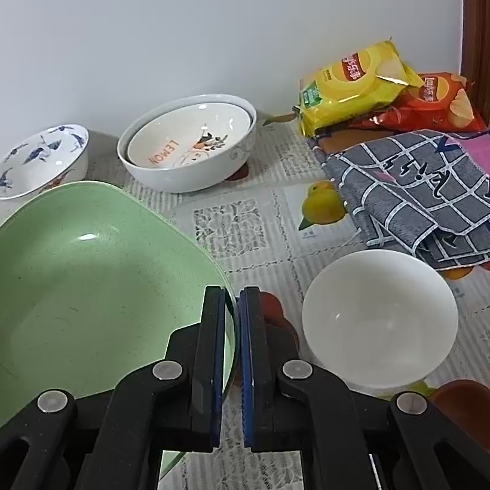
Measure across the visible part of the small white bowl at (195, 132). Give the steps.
True span ≈ 18.3 cm
Edge pixels: (127, 155), (248, 114)
Span in pixels = √((248 − 127)² + (155 − 114)²) = 128 px
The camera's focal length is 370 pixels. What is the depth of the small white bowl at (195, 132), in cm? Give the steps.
Distance = focal length × true span / span in pixels = 370 × 18.3 / 128 = 52.9 cm
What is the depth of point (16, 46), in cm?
47.7
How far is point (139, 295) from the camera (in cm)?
15.2
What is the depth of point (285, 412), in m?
0.067
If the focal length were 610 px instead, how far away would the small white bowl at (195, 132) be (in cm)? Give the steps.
Distance = focal length × true span / span in pixels = 610 × 18.3 / 128 = 87.2 cm
